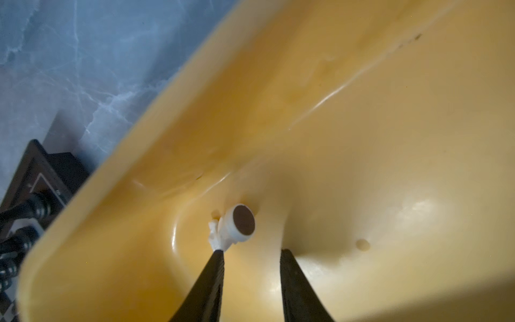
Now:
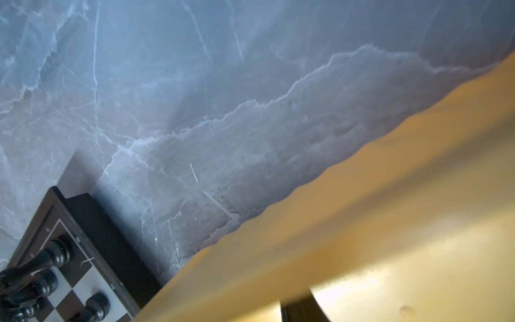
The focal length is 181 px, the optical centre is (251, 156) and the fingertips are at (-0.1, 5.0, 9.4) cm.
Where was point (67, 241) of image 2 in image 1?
[48, 195]
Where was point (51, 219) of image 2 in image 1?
[32, 174]
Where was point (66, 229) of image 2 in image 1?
[47, 182]
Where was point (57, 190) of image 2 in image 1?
[38, 143]
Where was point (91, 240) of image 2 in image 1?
[71, 191]
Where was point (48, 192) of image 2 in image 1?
[29, 145]
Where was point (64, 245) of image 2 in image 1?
[45, 198]
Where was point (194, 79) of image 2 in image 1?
[169, 31]
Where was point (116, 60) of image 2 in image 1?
[96, 16]
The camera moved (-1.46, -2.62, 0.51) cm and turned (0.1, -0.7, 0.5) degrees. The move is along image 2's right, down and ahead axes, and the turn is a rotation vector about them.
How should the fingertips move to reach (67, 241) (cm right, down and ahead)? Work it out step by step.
In image 1: (48, 195)
Lens distortion: small
With the camera's turn undone = (48, 195) rotated by (-0.1, 0.7, -0.5) degrees = (53, 197)
Parallax in y = 197 - 241 = -44 px
Pixels from centre = 197 - 156 = 41 px
Depth = (focal length * move down - pixels from centre * move ahead) / parallax = (181 * (-2.62) - 41 * 0.51) / (-44) = (-474.22 - 20.91) / (-44) = -495.13 / (-44) = 11.3 cm
Right of the camera: about -11.5 cm
Down from the camera: about 5.0 cm
From the fingertips = (right, down, depth) - fingertips = (-11.5, 5.0, 11.3) - (-0.1, 5.0, 9.4) = (-11.4, 0.0, 1.9) cm
Is that point where the fingertips would close? no
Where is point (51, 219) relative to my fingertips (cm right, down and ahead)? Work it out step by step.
In image 1: (32, 174)
Lens distortion: small
With the camera's turn undone = (32, 174) rotated by (-0.1, 0.7, -0.5) degrees = (37, 176)
Parallax in y = 176 - 219 = -43 px
Pixels from centre = 176 - 156 = 20 px
Depth = (focal length * move down - pixels from centre * move ahead) / parallax = (181 * (-2.62) - 20 * 0.51) / (-43) = (-474.22 - 10.2) / (-43) = -484.42 / (-43) = 11.3 cm
Right of the camera: about -12.5 cm
Down from the camera: about 3.7 cm
From the fingertips = (right, down, depth) - fingertips = (-12.5, 3.7, 11.3) - (-0.1, 5.0, 9.4) = (-12.4, -1.3, 1.9) cm
Is that point where the fingertips would close? no
